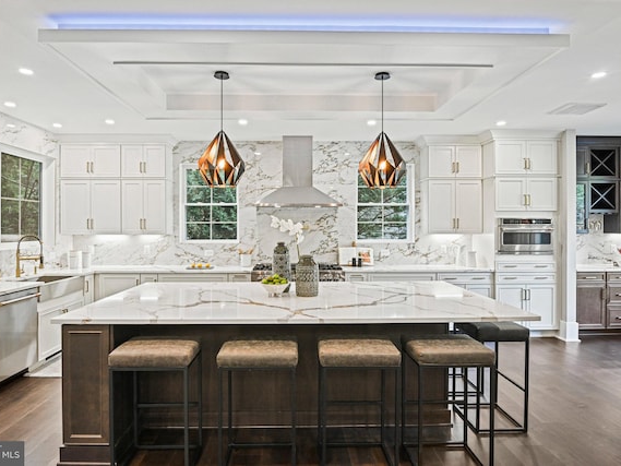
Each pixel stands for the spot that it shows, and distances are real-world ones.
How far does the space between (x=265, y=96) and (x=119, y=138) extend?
8.40 ft

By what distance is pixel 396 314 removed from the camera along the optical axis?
268cm

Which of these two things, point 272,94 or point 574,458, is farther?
point 272,94

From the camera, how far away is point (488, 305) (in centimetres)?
299

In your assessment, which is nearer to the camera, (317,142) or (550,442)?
(550,442)

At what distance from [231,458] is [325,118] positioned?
332 cm

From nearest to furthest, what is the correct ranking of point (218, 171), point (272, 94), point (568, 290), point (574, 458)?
point (574, 458) → point (218, 171) → point (272, 94) → point (568, 290)

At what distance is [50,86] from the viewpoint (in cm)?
377

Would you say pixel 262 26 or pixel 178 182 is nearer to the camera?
pixel 262 26

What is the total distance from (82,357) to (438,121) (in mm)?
4252

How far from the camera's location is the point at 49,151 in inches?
223

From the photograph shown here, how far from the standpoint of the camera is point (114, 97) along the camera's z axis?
3976 millimetres

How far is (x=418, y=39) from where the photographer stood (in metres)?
2.80

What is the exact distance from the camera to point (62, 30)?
2.66 m

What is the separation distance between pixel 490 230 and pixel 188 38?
15.1ft

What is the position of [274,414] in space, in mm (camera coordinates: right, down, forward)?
(-253, 1264, 3039)

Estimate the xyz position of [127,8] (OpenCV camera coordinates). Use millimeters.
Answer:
(-1077, -1320, 2532)

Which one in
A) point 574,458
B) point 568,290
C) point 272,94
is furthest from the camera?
point 568,290

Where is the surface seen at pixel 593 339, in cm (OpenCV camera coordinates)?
(362, 137, 571)

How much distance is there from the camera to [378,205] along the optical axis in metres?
6.57

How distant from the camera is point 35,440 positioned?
2.92m

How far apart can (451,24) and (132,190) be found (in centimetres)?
459

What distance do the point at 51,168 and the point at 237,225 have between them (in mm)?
2597
